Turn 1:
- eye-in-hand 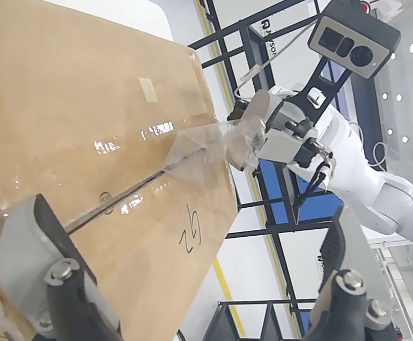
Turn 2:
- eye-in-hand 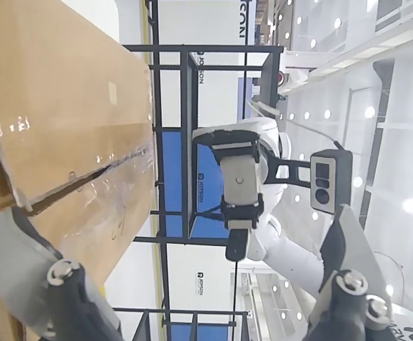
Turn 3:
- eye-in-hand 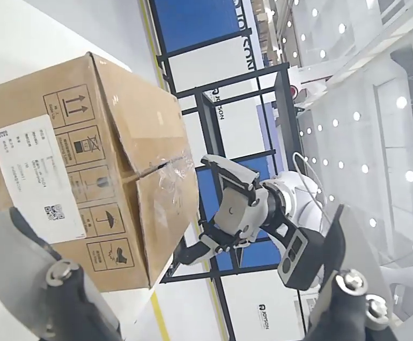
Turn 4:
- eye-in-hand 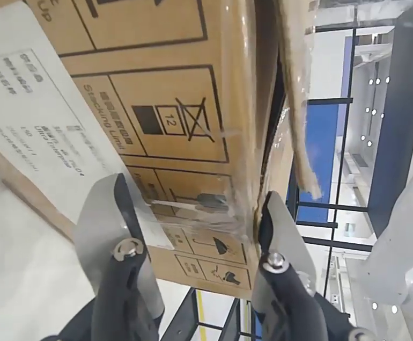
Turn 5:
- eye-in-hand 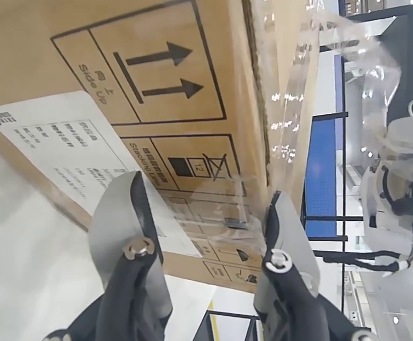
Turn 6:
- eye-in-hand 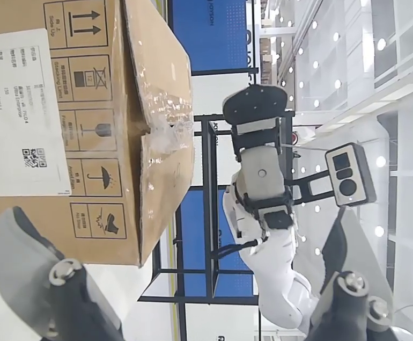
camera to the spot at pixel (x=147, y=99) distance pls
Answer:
21.7 cm.
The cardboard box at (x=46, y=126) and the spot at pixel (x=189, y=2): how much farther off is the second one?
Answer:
298.6 cm.
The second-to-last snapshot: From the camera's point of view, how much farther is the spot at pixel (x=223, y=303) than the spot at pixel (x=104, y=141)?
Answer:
205.4 cm.
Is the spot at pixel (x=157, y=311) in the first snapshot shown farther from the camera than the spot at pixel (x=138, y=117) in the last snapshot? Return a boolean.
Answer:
False
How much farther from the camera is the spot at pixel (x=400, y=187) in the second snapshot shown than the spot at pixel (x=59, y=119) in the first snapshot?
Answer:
415.9 cm.
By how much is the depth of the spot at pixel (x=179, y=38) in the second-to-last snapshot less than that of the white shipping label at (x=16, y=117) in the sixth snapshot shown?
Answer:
14.0 cm.
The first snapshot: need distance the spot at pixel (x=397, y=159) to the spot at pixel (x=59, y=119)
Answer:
646.4 cm.
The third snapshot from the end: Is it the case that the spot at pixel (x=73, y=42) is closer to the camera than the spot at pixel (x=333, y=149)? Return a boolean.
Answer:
True
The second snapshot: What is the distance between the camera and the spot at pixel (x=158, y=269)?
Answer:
341.1 cm.
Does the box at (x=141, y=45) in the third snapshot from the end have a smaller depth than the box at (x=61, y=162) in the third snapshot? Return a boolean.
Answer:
True
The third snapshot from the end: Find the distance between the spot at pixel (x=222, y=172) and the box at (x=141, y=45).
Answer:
4.7 cm.
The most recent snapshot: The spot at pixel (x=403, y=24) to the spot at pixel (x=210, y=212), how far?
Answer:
482.1 cm.
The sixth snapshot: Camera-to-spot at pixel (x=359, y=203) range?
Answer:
25.9 cm.
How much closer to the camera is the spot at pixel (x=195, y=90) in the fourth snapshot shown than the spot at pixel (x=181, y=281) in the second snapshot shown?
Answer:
346.3 cm.
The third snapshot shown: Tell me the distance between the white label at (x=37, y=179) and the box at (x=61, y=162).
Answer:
3.4 cm.
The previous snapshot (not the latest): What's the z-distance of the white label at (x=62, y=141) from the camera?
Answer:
12.1 cm.
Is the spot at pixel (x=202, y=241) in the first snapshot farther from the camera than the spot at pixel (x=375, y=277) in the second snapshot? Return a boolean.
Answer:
True
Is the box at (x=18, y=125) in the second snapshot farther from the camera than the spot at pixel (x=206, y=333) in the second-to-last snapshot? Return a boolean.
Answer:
False
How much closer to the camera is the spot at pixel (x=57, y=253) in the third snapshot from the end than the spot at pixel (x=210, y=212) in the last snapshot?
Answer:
92.6 cm.
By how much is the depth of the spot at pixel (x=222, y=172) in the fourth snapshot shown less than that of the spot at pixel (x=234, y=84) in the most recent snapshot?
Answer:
314.1 cm.
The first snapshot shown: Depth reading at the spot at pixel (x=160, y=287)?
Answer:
18.3 cm.
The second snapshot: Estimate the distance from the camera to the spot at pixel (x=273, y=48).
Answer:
94.1 cm.
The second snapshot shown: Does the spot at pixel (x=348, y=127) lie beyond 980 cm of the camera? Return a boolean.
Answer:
False
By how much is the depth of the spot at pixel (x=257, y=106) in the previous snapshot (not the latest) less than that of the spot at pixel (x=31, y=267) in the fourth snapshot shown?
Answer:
9.0 cm.
